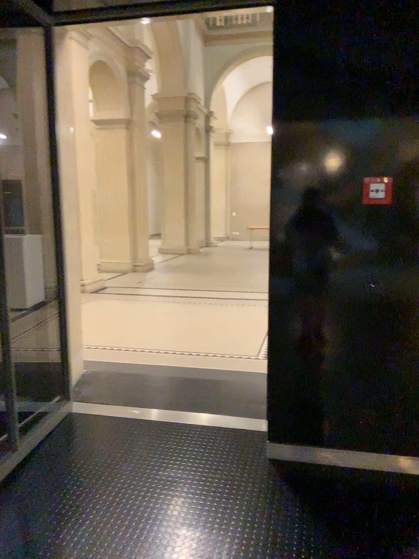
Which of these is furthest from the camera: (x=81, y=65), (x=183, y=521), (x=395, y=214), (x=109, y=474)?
(x=81, y=65)

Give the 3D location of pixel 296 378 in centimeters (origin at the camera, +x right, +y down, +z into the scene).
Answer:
(47, 54, 251)

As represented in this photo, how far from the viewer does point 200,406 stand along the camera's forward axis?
3201mm

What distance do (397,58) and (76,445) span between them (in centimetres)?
266

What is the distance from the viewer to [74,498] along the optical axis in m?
2.29

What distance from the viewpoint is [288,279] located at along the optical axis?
2.42 meters

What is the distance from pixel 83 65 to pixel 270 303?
8.19 feet

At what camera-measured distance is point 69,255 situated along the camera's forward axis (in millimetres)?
3629

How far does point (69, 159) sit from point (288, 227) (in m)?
2.00

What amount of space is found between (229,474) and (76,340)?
183cm

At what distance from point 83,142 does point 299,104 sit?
2.04 metres

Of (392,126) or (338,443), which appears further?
(338,443)

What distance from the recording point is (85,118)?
3.70 metres

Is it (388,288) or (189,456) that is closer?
(388,288)

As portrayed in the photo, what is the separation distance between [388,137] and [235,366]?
242 centimetres

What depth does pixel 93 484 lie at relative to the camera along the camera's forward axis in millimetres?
2381

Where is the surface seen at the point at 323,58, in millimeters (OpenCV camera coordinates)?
(544, -1056, 2240)

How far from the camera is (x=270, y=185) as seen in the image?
2.38 m

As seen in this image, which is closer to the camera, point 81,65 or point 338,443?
point 338,443

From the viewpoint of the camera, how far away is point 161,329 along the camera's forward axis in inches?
191

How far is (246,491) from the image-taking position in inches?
90.7

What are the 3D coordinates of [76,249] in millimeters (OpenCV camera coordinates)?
(-1073, -231, 3713)

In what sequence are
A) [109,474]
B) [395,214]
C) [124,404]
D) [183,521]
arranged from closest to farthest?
[183,521] → [395,214] → [109,474] → [124,404]
